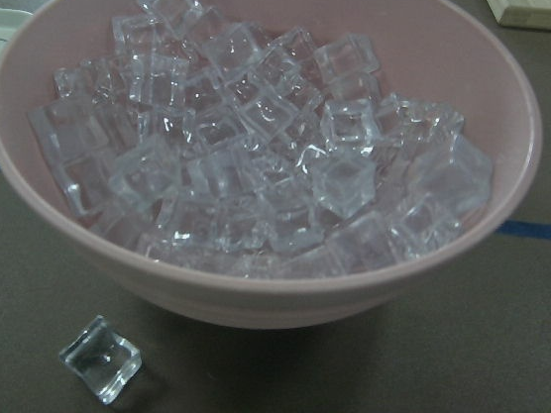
I'd like to know the width of the ice at pixel 100,356. Reply in plain English.
roughly 29mm

